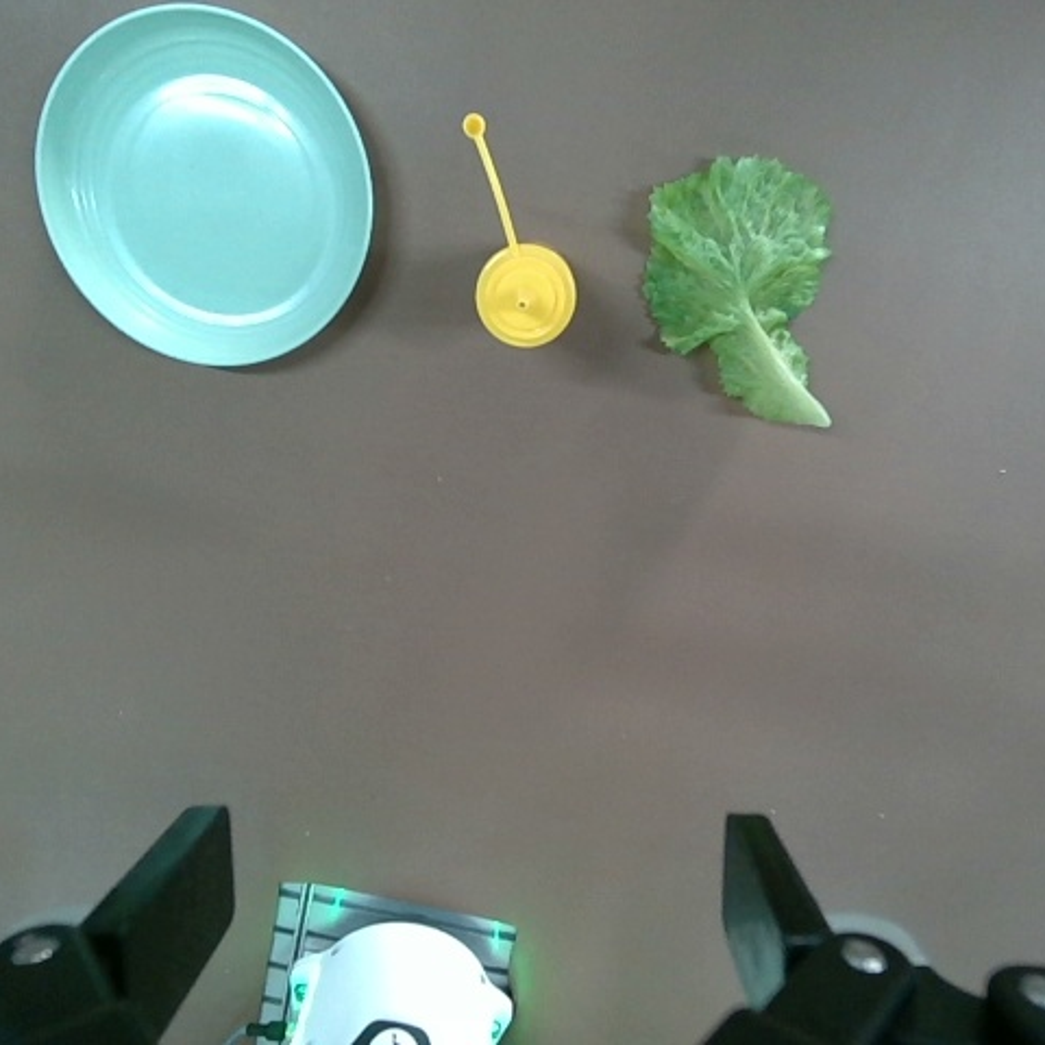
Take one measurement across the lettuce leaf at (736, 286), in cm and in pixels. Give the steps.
Real size ≈ 14.0 cm
Edge pixels: (735, 159), (737, 397)
Apparent size = √((737 - 735)² + (397 - 159)²) = 238 px
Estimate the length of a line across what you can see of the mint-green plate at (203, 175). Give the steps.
Real size ≈ 19.8 cm
Edge pixels: (38, 185), (371, 185)
Apparent size = 371 - 38 = 333 px
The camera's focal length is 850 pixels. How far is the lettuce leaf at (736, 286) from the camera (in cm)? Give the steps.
Distance from the camera = focal length × real size / apparent size = 850 × 14.0 / 238 = 50.0 cm
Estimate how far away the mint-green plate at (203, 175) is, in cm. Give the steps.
Distance from the camera = focal length × real size / apparent size = 850 × 19.8 / 333 = 50.5 cm
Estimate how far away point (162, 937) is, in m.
0.122
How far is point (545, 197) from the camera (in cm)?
51.3
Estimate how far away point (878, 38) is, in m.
0.483
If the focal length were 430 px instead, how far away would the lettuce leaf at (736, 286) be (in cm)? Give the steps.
Distance from the camera = focal length × real size / apparent size = 430 × 14.0 / 238 = 25.3 cm
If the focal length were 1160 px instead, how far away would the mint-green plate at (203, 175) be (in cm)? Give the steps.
Distance from the camera = focal length × real size / apparent size = 1160 × 19.8 / 333 = 69.0 cm
